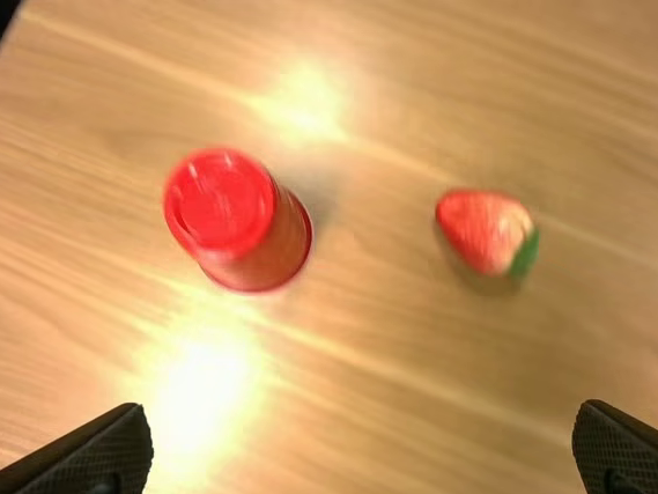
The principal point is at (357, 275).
Operator: Could you estimate the x, y, z coordinates of the red cup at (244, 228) relative to the camera? I'd like them in centimetres, and the axes are x right, y down, z forward.
Robot: -6.2, -2.6, 24.9
